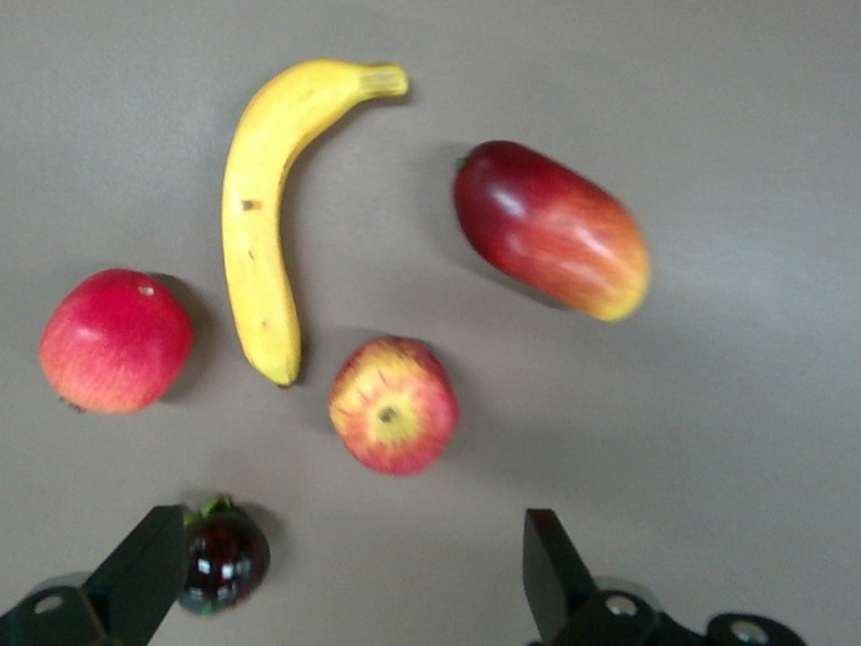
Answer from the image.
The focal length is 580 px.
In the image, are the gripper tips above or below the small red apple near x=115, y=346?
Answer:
In the image, the gripper tips are below the small red apple near x=115, y=346.
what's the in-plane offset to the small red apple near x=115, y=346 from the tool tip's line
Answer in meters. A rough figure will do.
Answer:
About 0.13 meters to the left and 0.04 meters up.
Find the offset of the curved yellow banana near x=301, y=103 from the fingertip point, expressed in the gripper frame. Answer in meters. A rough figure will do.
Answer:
0.04 meters to the left, 0.16 meters up and 0.15 meters forward to reach the curved yellow banana near x=301, y=103.
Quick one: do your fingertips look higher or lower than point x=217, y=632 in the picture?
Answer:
The fingertips are higher in the picture.
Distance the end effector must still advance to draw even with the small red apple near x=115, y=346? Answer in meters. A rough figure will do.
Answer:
About 0.13 meters, forward only.
